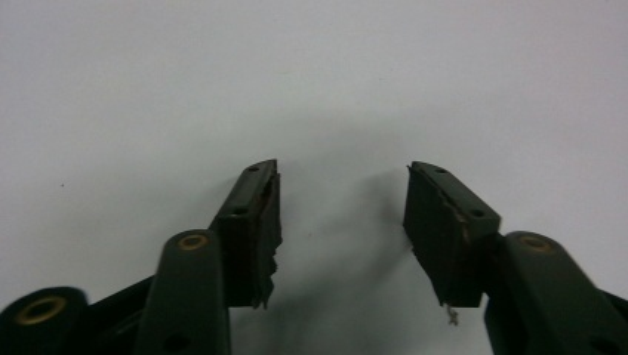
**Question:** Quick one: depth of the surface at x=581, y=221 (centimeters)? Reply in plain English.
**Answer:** Measured from the camera, the surface at x=581, y=221 is 12.7 centimeters away.

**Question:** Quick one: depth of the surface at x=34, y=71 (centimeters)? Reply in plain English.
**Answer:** Measured from the camera, the surface at x=34, y=71 is 14.2 centimeters away.

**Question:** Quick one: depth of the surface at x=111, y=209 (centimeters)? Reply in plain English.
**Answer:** Measured from the camera, the surface at x=111, y=209 is 12.0 centimeters away.

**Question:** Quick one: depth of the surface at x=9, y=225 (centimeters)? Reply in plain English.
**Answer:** Measured from the camera, the surface at x=9, y=225 is 11.7 centimeters away.

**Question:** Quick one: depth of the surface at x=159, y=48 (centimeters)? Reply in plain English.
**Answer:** Measured from the camera, the surface at x=159, y=48 is 14.9 centimeters away.

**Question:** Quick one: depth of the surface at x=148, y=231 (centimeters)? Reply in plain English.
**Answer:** Measured from the camera, the surface at x=148, y=231 is 11.8 centimeters away.

